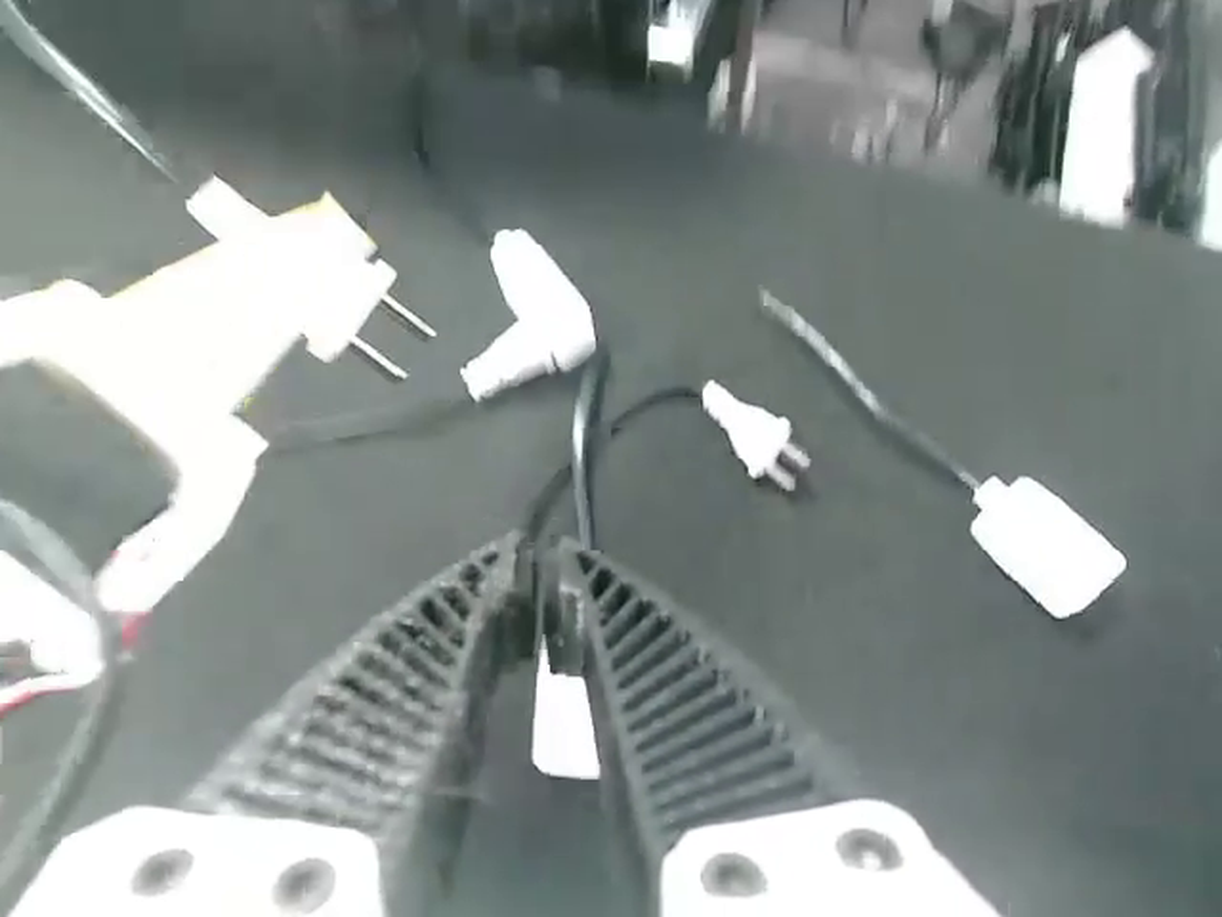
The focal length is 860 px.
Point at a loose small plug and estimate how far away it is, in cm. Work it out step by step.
Position in the image: (755, 430)
Opposite edges: (732, 394), (795, 487)
Size in pixels = √((795 − 732)² + (487 − 394)²) = 112 px
Actual size ≈ 4.8 cm
Depth = focal length × actual size ÷ size in pixels = 860 × 4.8 ÷ 112 = 36.9 cm
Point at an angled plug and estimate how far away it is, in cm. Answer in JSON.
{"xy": [533, 316], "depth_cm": 36.9}
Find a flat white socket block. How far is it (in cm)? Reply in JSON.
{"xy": [1039, 547], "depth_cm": 34.6}
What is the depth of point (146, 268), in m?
0.413
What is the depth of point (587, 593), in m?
0.122
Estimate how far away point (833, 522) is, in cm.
36.0
